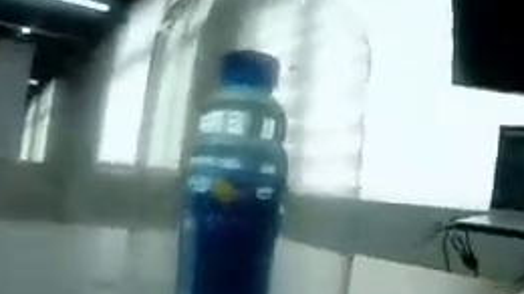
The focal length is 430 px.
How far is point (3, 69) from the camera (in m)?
4.052
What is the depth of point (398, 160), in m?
1.623
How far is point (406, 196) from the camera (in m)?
1.586
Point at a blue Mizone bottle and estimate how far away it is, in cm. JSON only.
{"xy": [234, 172], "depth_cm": 25.5}
